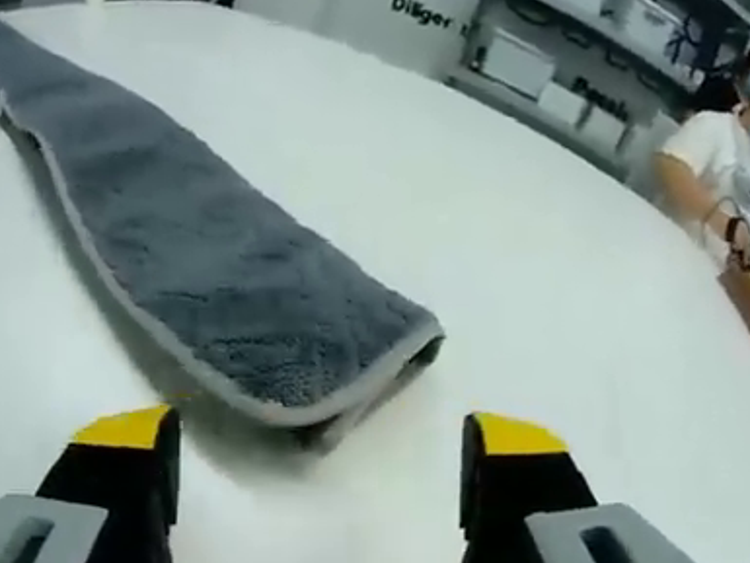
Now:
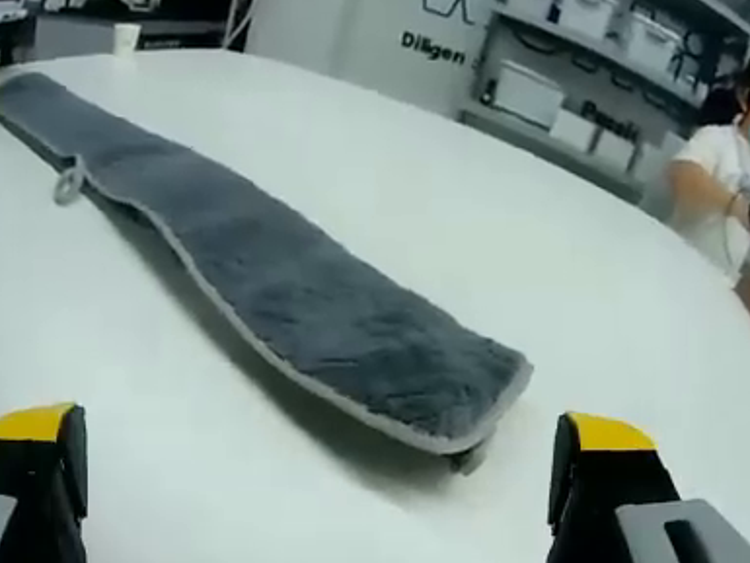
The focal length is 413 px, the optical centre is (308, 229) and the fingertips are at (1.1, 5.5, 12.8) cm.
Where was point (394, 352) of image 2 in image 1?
[249, 290]
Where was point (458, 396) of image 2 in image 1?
[307, 352]
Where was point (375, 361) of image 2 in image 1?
[220, 299]
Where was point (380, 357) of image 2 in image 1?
[228, 295]
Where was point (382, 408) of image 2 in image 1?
[206, 354]
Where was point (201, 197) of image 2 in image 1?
[103, 126]
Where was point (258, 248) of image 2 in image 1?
[144, 178]
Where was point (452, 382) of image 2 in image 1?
[307, 334]
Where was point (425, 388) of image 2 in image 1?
[265, 337]
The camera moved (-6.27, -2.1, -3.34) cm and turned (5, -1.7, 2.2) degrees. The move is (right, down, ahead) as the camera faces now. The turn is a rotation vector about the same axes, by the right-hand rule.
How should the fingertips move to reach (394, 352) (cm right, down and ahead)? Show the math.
Same point in image 1: (249, 290)
Lens distortion: small
Without the rotation = (249, 290) rotated by (-5, 1.7, -2.2) degrees = (264, 329)
Parallax in x = 264 - 394 = -130 px
Pixels from centre = 264 - 308 = -44 px
Depth = (focal length * move right - pixels from centre * move ahead) / parallax = (413 * (-6.27) - (-44) * (-3.34)) / (-130) = (-2589.51 - 146.96) / (-130) = -2736.47 / (-130) = 21.0 cm
Right of the camera: about 4.6 cm
Down from the camera: about 6.6 cm
Offset = (right, down, depth) - fingertips = (4.6, 6.6, 21.0) - (1.1, 5.5, 12.8) = (3.5, 1.1, 8.2) cm
If I closed now, would that point be between the fingertips? no
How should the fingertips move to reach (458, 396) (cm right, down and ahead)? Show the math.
Same point in image 1: (307, 352)
Lens distortion: too large to triangulate
Estimated depth: about 18.0 cm
Right of the camera: about 7.3 cm
Down from the camera: about 8.1 cm
Offset = (right, down, depth) - fingertips = (7.3, 8.1, 18.0) - (1.1, 5.5, 12.8) = (6.2, 2.6, 5.2) cm
If I closed now, would that point be between the fingertips? no
